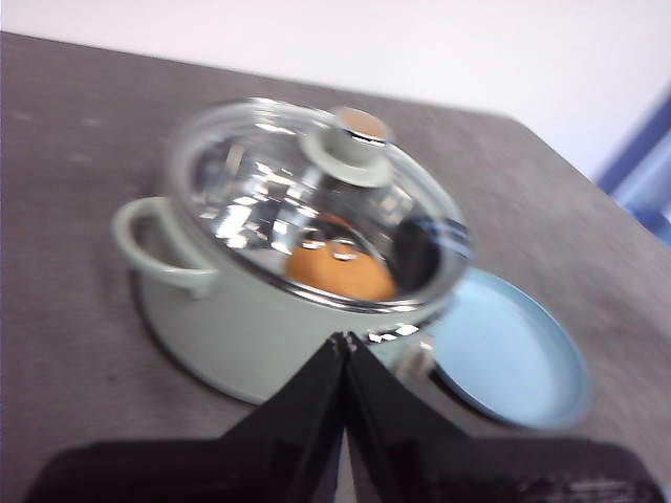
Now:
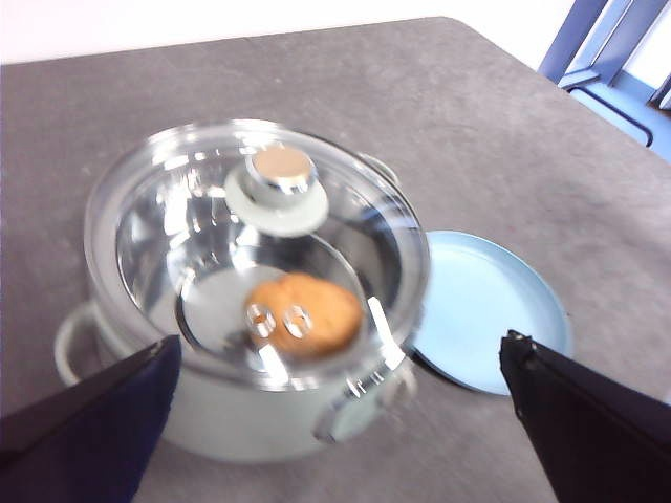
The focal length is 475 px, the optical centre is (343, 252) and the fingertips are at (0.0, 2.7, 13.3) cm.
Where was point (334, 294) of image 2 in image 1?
[372, 265]
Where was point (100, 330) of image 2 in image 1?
[161, 222]
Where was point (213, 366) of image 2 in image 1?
[259, 263]
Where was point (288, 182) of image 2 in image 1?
[363, 135]
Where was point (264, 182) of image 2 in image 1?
[344, 129]
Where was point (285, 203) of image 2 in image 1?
[354, 158]
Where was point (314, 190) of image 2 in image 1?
[380, 158]
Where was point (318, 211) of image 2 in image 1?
[380, 175]
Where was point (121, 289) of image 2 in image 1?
[190, 198]
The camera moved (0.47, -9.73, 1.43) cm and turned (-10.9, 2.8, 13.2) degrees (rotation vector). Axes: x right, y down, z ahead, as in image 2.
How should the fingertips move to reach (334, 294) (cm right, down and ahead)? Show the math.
Same point in image 1: (372, 265)
Lens distortion: small
Without the rotation = (372, 265) rotated by (10.9, -2.8, -13.2) degrees = (341, 170)
Parallax in y = 170 − 294 = -124 px
Pixels from centre = 170 − 252 = -82 px
Depth = (focal length × move down − pixels from centre × move ahead) ÷ parallax = (475 × (-9.73) − (-82) × 1.43) ÷ (-124) = (-4621.75 − (-117.26)) ÷ (-124) = -4504.49 ÷ (-124) = 36.3 cm
Right of the camera = (x − centre x) × depth ÷ focal length = (334 − 343) × 36.3 ÷ 475 = -0.7 cm
Down from the camera = (y − centre y) × depth ÷ focal length = (294 − 252) × 36.3 ÷ 475 = 3.2 cm
From the fingertips = (right, down, depth) − fingertips = (-0.7, 3.2, 36.3) − (0.0, 2.7, 13.3) = (-0.7, 0.5, 23.0) cm
Between the fingers? no
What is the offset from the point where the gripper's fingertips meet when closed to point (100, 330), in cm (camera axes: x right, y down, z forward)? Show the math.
Same point in image 1: (161, 222)
Lens distortion: small
Without the rotation = (161, 222) rotated by (10.9, -2.8, -13.2) degrees = (117, 176)
Parallax in y = 176 − 330 = -154 px
Pixels from centre = 176 − 252 = -76 px
Depth = (focal length × move down − pixels from centre × move ahead) ÷ parallax = (475 × (-9.73) − (-76) × 1.43) ÷ (-154) = (-4621.75 − (-108.68)) ÷ (-154) = -4513.07 ÷ (-154) = 29.3 cm
Right of the camera = (x − centre x) × depth ÷ focal length = (100 − 343) × 29.3 ÷ 475 = -15.0 cm
Down from the camera = (y − centre y) × depth ÷ focal length = (330 − 252) × 29.3 ÷ 475 = 4.8 cm
From the fingertips = (right, down, depth) − fingertips = (-15.0, 4.8, 29.3) − (0.0, 2.7, 13.3) = (-15.0, 2.1, 16.0) cm
Between the fingers? no
